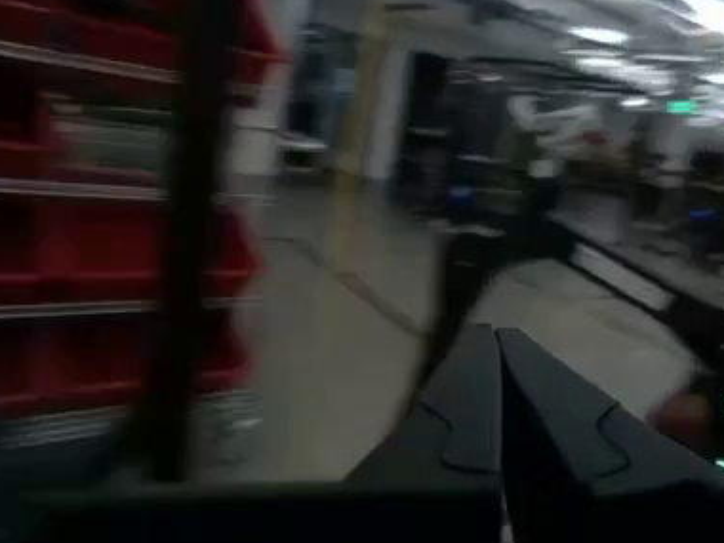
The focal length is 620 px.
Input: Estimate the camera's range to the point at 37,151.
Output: 167.6 centimetres
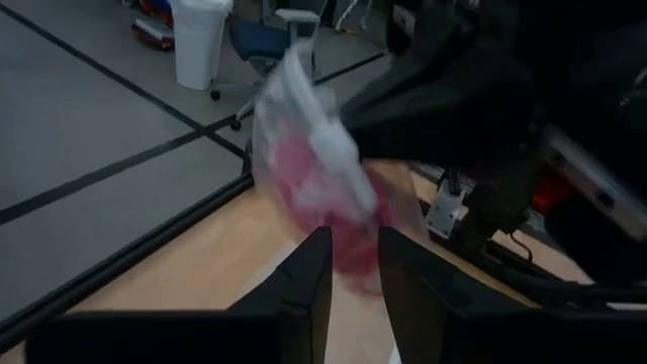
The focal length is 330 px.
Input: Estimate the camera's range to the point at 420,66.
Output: 13.8 centimetres
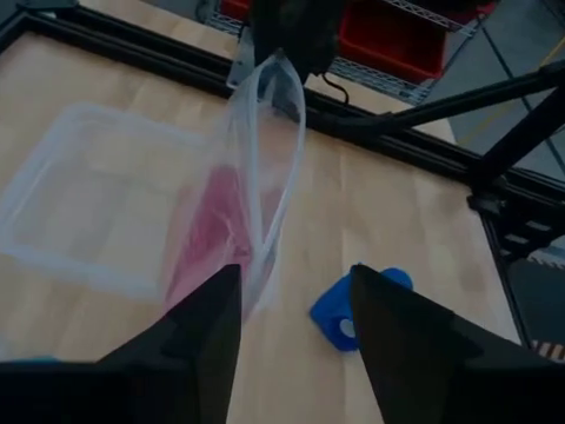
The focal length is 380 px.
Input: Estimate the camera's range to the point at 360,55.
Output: 184.4 centimetres
